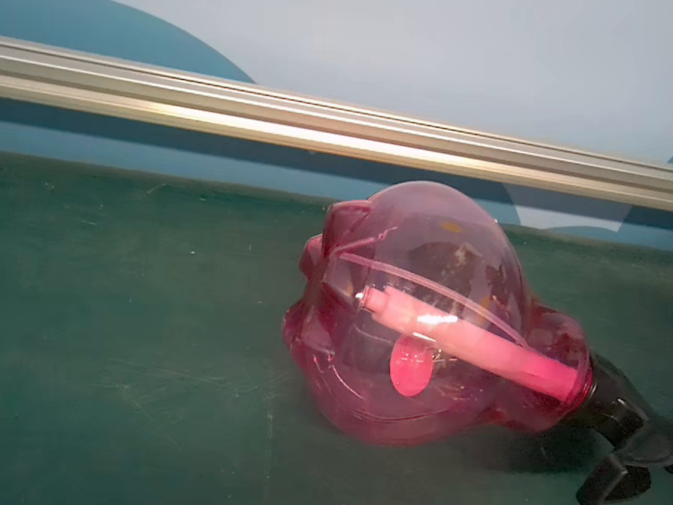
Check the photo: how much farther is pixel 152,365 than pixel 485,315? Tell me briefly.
Around 5.8 centimeters, I think.
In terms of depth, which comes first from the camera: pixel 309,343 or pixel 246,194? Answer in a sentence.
Pixel 309,343 is closest.
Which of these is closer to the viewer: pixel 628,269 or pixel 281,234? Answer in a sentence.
Pixel 281,234 is the nearer one.
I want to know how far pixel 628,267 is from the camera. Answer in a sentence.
It's about 53.6 centimeters away.
